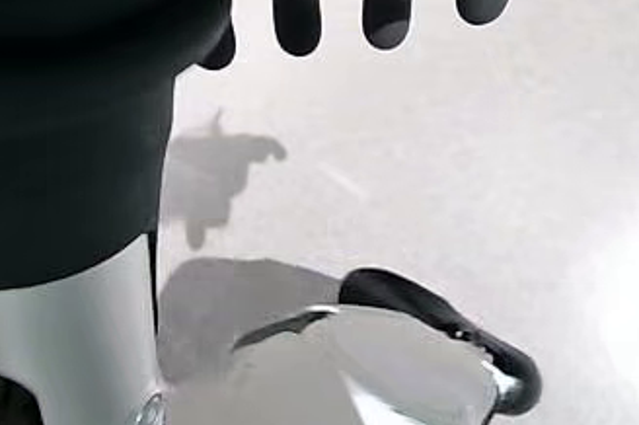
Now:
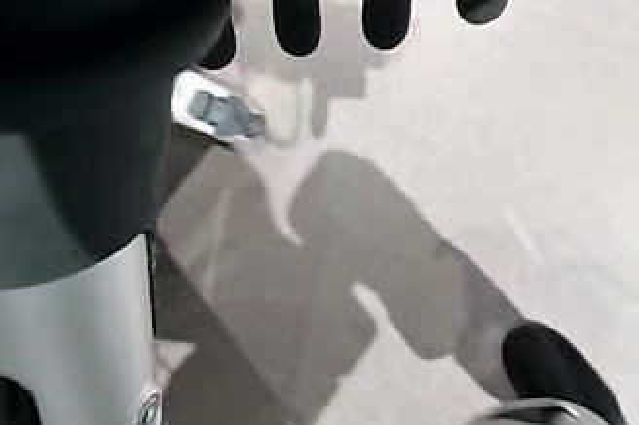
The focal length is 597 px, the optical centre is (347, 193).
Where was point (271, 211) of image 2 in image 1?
hidden
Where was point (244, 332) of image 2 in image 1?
hidden
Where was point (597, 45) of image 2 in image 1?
[334, 24]
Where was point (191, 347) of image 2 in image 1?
out of view
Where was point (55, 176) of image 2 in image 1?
on the gripper
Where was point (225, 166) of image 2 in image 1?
hidden
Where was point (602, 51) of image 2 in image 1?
[341, 27]
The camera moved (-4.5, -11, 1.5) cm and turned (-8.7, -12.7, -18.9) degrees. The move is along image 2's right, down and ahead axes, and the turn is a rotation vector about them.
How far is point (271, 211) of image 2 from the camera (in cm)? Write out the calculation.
In image 1: hidden, so can't triangulate
Depth ≈ 73.3 cm
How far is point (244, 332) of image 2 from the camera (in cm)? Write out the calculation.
In image 1: hidden, so can't triangulate
Depth ≈ 73.3 cm
